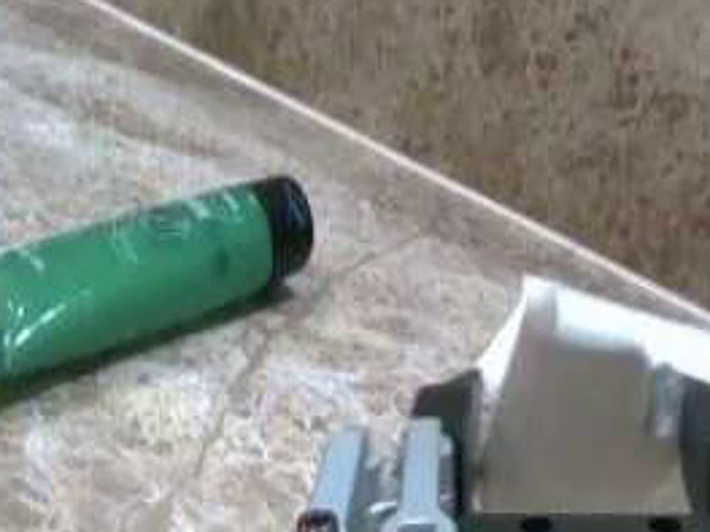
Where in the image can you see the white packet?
[597,428]

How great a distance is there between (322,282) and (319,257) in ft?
0.046

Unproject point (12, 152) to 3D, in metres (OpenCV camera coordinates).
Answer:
(-0.117, -0.031, 0.333)

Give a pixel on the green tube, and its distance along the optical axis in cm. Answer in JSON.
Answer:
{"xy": [98, 279], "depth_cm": 24.2}

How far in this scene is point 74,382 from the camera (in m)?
0.245

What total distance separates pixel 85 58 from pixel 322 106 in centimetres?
10.4

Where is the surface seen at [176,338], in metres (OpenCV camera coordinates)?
(-0.049, 0.015, 0.269)

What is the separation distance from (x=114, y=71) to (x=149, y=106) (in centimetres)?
2.9

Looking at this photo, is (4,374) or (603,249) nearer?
(4,374)

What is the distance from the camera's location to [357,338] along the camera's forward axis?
11.35 inches

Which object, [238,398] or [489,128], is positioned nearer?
[238,398]

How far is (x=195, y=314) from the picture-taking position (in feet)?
0.867

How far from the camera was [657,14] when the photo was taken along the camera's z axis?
0.336 meters

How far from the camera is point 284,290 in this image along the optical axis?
0.985ft

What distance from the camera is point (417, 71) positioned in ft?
1.284

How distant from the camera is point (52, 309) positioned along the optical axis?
9.13 inches

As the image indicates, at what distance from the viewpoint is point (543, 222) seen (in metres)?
0.377

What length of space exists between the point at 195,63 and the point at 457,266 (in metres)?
0.168
